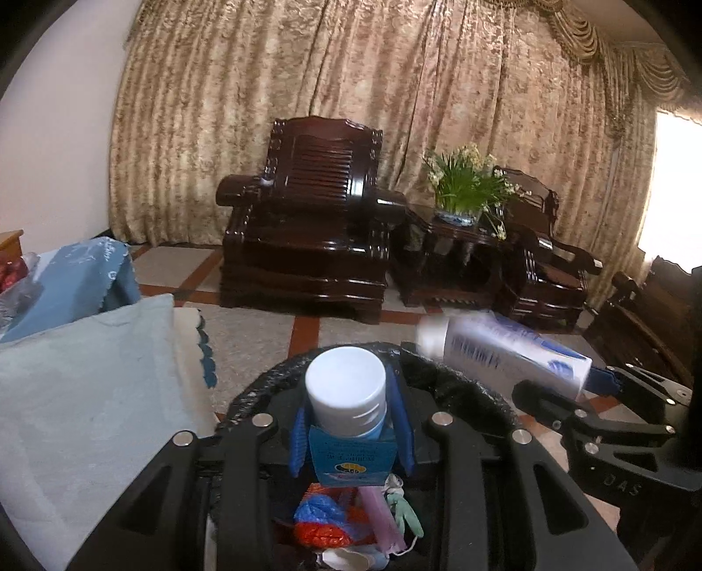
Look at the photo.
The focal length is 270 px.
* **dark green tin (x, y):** not visible
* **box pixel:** 505,352
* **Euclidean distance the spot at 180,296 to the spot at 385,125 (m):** 1.7
